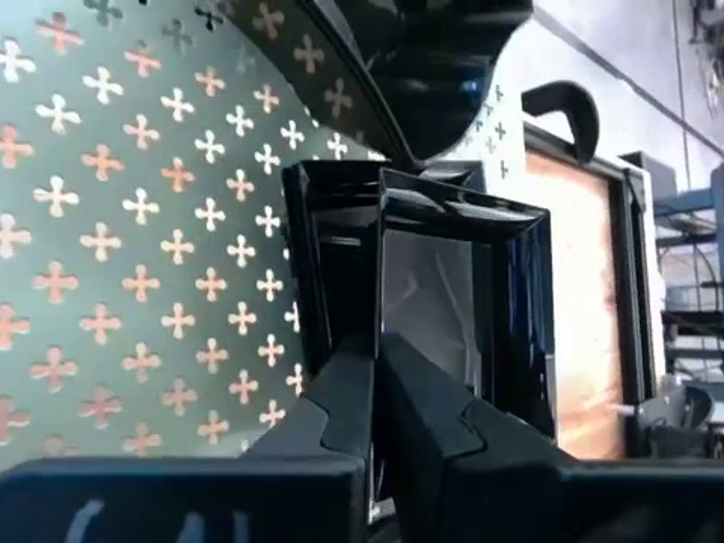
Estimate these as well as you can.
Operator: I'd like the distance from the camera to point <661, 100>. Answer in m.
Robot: approx. 3.842 m
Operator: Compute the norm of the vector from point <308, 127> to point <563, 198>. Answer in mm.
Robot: approx. 524 mm
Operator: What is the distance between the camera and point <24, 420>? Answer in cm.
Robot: approx. 8.0 cm
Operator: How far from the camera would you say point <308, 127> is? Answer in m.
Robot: approx. 0.132 m
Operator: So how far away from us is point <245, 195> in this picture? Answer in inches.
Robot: approx. 4.6 in
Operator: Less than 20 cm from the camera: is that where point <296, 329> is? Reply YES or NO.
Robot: YES
